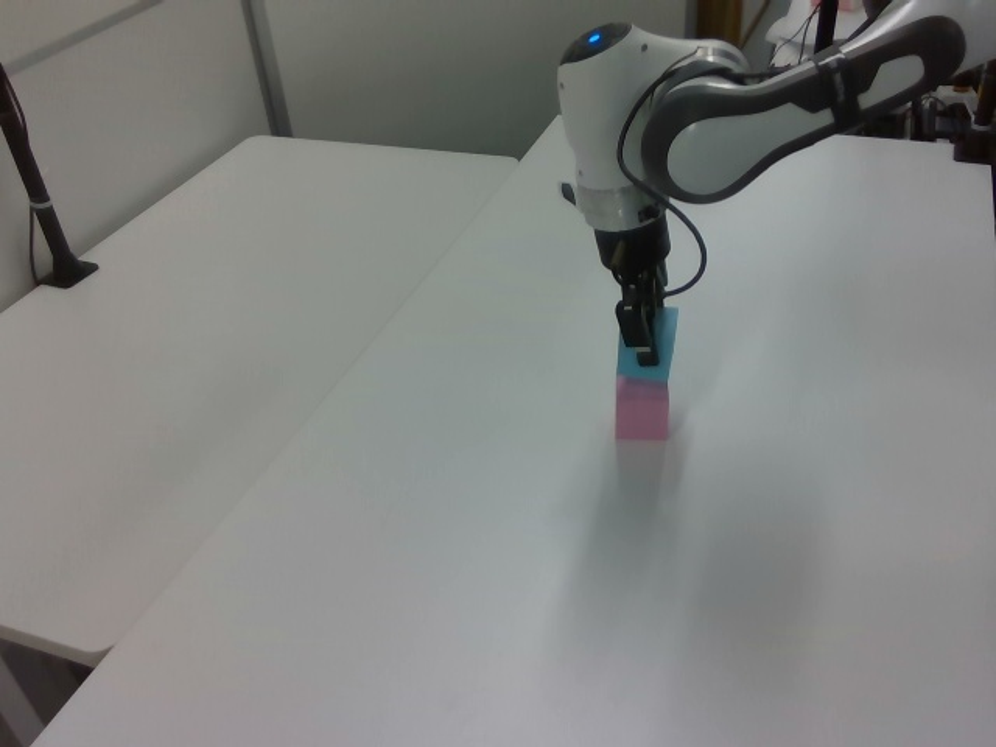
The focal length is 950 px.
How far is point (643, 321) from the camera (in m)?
0.976
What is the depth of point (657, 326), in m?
1.091
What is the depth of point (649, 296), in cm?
100.1
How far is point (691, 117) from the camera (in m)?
0.776
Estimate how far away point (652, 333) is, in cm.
101.4
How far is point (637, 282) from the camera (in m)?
0.978
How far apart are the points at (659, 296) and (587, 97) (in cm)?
27.9
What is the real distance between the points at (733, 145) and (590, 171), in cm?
17.0
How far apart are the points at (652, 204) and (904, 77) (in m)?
0.254
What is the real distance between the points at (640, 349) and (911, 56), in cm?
39.9
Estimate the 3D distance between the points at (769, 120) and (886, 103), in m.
0.093
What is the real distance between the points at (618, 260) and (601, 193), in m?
0.082
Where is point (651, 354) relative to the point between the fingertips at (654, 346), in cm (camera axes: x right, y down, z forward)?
-1.1, 1.0, -4.4
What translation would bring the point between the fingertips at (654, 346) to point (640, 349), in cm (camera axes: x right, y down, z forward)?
-2.3, 0.5, -4.5
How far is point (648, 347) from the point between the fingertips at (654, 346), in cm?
5.2
